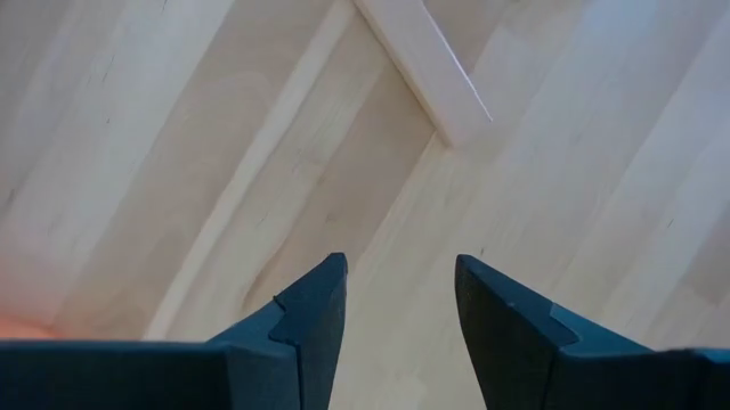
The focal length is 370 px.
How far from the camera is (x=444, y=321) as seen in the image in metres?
0.251

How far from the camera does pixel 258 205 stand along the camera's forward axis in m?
0.224

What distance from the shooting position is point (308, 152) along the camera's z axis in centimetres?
22.7

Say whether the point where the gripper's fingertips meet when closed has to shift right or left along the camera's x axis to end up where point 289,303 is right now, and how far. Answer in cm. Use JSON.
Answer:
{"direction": "left", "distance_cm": 2.6}

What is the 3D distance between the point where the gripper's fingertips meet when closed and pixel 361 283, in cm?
13.3

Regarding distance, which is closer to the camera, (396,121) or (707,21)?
(396,121)

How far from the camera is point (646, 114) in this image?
26.8cm

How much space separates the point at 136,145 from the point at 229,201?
0.197 feet

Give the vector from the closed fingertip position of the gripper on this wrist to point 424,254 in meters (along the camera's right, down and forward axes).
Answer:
(0.028, 0.011, 0.136)

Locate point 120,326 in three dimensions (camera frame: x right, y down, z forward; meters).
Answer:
(-0.145, 0.069, 0.214)

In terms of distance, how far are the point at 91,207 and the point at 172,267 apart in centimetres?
5.5

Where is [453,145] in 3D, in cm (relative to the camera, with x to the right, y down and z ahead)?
(5.6, -4.2, 24.4)

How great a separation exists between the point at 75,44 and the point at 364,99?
16.2 centimetres

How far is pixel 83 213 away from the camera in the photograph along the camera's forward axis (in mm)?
207

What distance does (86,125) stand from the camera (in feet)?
0.667

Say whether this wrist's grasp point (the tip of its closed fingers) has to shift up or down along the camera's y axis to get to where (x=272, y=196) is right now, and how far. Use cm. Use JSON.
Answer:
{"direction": "up", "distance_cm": 2.7}

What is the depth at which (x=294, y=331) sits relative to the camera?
6.2cm

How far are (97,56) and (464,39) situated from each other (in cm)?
21.7

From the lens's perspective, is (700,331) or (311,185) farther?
(700,331)

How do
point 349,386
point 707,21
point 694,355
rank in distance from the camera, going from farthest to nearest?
point 707,21 → point 349,386 → point 694,355

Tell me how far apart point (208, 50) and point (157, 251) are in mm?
121

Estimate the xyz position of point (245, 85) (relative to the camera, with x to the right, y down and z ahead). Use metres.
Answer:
(-0.072, -0.073, 0.217)

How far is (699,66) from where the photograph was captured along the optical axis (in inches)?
10.73

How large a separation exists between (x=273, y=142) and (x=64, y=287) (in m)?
0.144

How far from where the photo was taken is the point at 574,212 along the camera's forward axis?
264 mm

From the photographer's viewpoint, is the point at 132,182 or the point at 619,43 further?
the point at 619,43

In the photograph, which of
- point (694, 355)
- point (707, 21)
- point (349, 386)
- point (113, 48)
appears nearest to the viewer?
point (694, 355)
